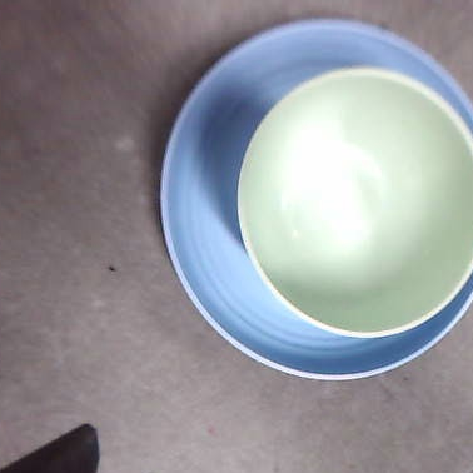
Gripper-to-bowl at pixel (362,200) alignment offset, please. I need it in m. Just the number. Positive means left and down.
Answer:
-0.030, -0.006
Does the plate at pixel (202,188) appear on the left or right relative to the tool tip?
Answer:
left
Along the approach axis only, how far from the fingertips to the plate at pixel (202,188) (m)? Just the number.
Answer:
0.219
